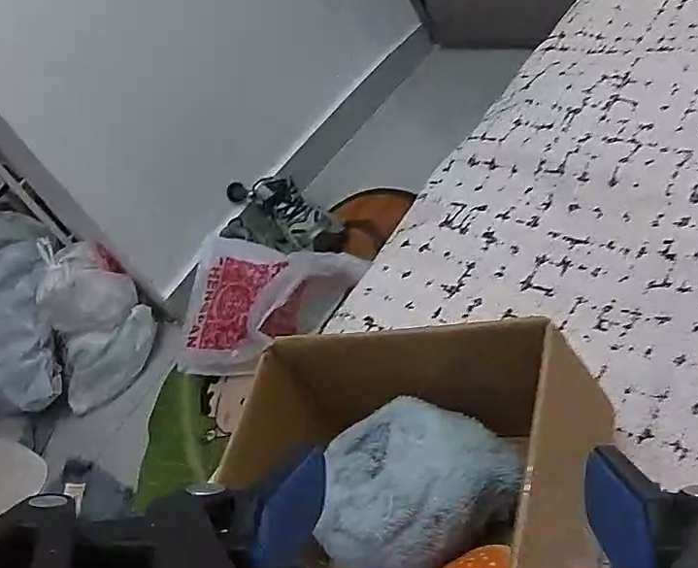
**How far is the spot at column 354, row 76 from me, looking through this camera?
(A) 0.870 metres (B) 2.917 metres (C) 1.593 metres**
C

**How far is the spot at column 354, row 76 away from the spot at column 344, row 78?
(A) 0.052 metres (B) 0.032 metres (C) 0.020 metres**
B

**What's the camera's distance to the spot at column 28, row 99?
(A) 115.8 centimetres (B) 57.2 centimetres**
A

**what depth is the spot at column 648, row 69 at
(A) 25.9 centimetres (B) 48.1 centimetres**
B

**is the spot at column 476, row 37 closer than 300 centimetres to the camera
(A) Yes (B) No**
A

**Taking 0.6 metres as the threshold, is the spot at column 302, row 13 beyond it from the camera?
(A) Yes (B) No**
A

